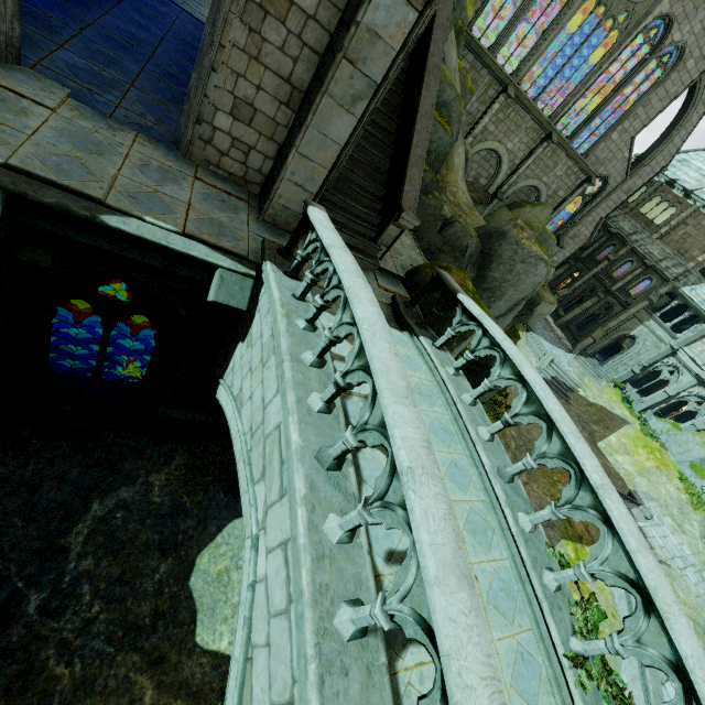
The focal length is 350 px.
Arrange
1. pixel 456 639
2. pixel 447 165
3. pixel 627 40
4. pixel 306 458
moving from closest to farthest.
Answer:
pixel 456 639 < pixel 306 458 < pixel 447 165 < pixel 627 40

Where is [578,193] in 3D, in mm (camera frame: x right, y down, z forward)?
(17279, -12150, 26906)

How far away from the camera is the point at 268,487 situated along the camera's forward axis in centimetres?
411

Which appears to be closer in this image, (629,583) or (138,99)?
(629,583)

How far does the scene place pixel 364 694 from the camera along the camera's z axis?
2.60 metres

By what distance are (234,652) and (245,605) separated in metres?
0.49

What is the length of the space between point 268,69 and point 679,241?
3922cm

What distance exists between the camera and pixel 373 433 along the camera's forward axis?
10.2 ft

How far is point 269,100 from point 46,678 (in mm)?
11175

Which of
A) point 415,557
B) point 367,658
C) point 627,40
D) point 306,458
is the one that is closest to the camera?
point 415,557

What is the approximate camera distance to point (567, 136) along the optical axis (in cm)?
2408

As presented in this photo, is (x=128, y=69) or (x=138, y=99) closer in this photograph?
(x=138, y=99)

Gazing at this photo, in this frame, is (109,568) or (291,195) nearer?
(291,195)

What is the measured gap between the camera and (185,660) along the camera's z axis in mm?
7230

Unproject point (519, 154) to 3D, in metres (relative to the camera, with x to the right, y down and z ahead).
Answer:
(11.38, -13.49, 24.05)

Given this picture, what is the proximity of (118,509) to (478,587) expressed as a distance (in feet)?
25.4

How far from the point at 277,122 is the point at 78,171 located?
11.7 ft

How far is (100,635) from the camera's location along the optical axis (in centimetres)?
693

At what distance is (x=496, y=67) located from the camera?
19641 mm

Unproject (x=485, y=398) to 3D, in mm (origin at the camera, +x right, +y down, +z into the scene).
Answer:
(6543, 2253, 17375)

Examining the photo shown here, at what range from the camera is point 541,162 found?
81.3ft

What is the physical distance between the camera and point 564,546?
1634 cm

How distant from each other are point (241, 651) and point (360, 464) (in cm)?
217
